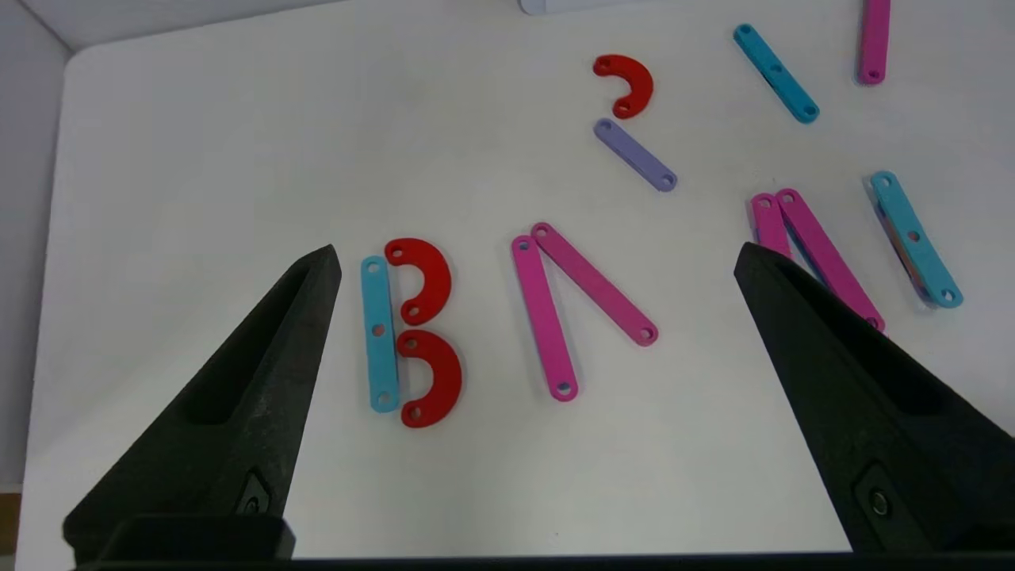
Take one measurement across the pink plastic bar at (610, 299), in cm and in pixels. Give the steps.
Physical span: about 12.8 cm
Edges: (535, 225), (653, 342)
Apparent span = sqrt((653 - 535)^2 + (342 - 225)^2) = 166 px
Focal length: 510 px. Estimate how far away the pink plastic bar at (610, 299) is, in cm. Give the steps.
Distance = focal length * physical span / apparent span = 510 * 12.8 / 166 = 39.3 cm
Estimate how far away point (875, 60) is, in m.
0.453
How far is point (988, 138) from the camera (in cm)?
42.8
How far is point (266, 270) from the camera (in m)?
0.411
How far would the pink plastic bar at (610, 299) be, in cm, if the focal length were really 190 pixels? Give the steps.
Distance = focal length * physical span / apparent span = 190 * 12.8 / 166 = 14.7 cm
